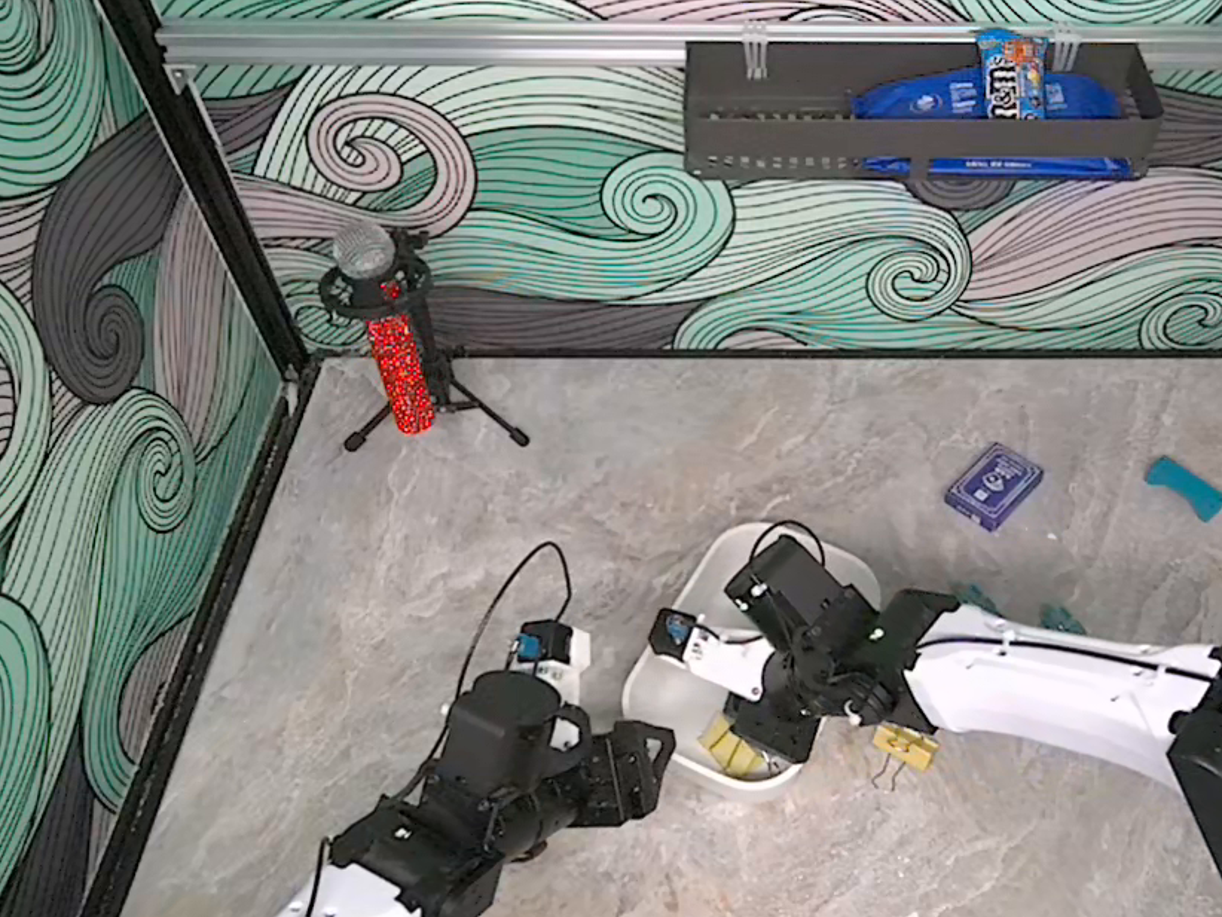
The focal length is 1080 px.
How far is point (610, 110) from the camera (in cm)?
104.7
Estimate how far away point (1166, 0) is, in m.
0.964
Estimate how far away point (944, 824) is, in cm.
89.1
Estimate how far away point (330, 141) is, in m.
1.073
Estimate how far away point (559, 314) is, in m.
1.218
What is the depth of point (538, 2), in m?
0.952
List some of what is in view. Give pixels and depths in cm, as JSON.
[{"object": "black microphone tripod stand", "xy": [400, 293], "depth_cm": 95.5}, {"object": "red glitter microphone", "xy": [406, 388], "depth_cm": 104.2}, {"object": "blue playing card box", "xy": [989, 489], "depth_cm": 109.0}, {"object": "blue package in basket", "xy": [1016, 80], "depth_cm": 91.8}]
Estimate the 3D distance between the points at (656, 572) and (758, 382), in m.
0.272
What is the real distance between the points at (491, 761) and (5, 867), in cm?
45.3
